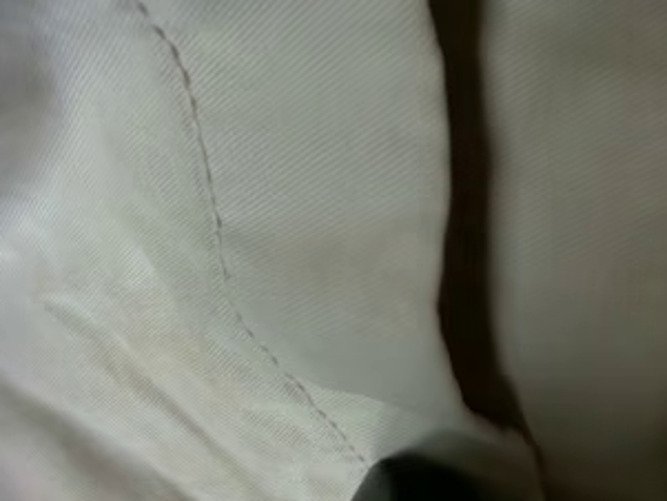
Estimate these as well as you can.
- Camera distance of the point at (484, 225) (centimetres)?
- 8 centimetres
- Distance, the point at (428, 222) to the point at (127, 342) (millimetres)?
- 62 millimetres
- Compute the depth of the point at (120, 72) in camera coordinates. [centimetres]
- 10 centimetres
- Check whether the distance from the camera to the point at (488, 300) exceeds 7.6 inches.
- nope
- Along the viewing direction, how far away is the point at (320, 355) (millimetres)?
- 95 millimetres
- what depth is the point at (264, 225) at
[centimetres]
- 9 centimetres
